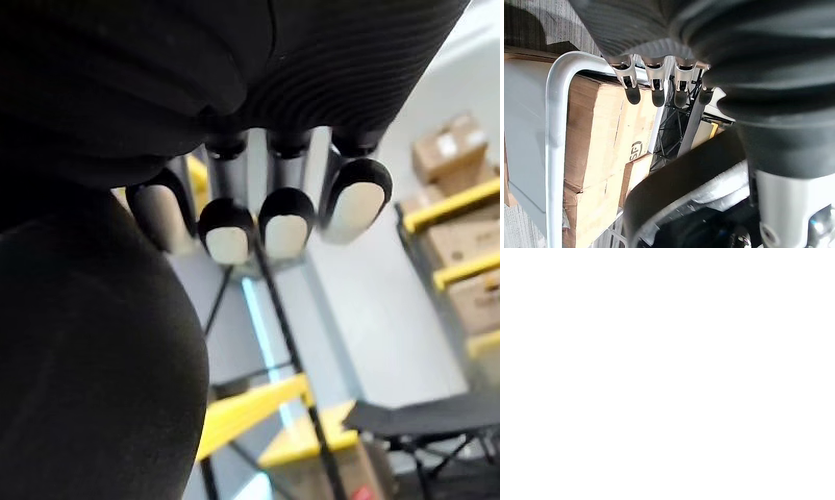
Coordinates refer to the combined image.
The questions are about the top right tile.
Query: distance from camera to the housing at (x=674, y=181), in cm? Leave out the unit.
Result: 14.2
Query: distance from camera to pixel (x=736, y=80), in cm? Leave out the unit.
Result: 5.3
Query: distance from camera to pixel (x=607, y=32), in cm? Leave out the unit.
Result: 7.2
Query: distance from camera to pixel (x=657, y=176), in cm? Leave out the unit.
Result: 15.1
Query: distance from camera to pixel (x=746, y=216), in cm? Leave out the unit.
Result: 16.5
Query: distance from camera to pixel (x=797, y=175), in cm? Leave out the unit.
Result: 5.4
